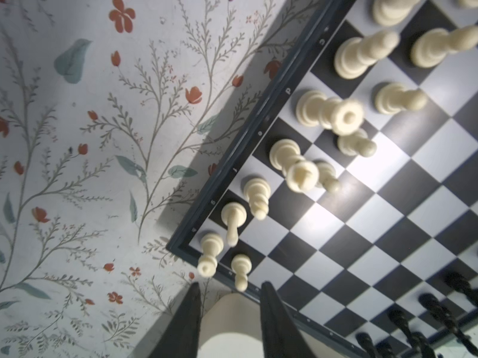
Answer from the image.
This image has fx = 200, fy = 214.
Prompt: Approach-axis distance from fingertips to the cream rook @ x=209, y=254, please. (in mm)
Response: 43

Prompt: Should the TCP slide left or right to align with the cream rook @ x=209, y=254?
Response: left

